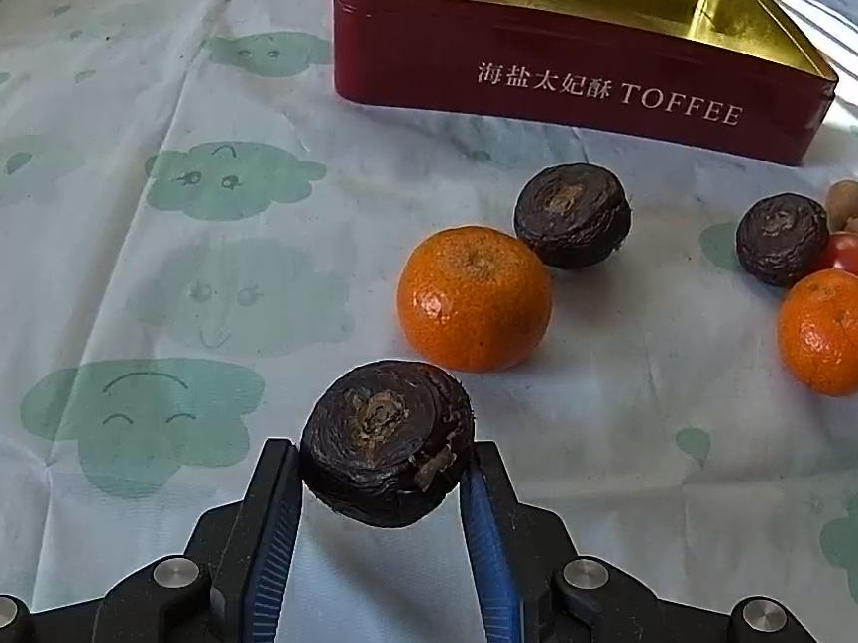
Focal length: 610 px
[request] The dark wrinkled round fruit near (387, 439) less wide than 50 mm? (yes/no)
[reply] Yes
